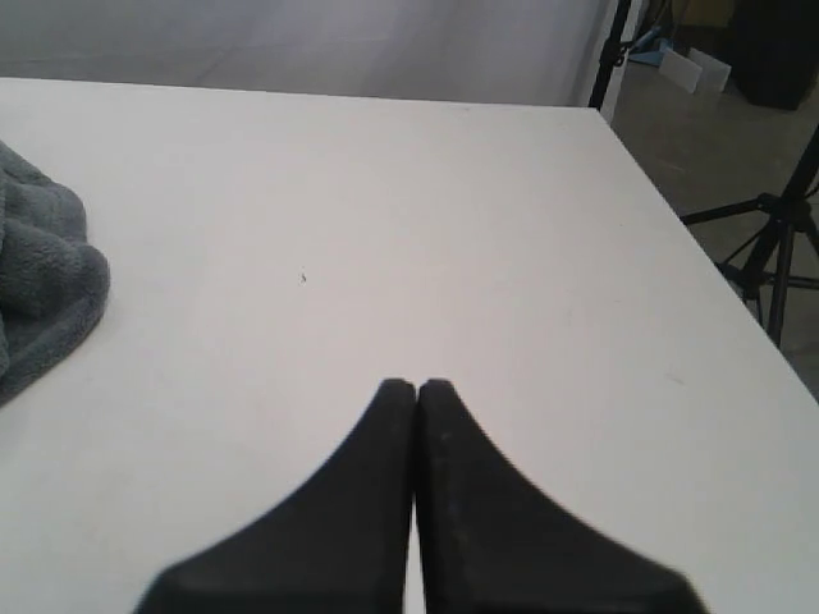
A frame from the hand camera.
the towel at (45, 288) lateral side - left
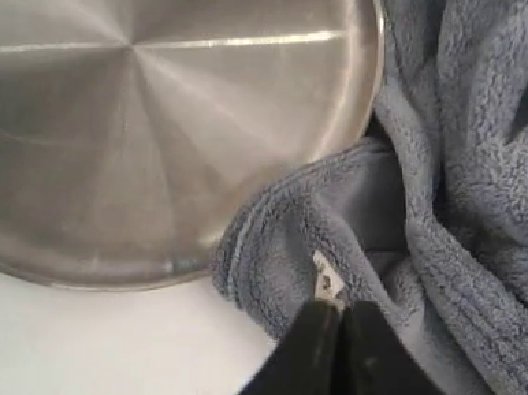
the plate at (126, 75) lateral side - left
